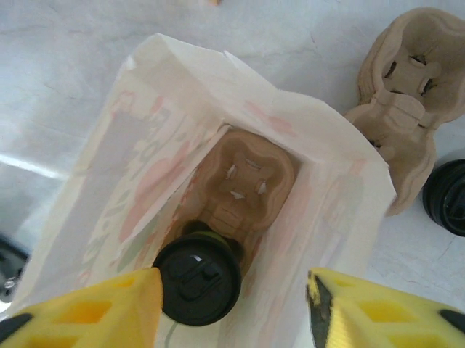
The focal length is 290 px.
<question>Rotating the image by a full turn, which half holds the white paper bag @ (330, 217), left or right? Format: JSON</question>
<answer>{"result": "right"}</answer>
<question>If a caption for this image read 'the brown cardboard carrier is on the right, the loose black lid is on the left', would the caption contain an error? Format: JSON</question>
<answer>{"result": "yes"}</answer>
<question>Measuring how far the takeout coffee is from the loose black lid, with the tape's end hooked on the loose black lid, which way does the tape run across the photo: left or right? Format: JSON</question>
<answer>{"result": "left"}</answer>
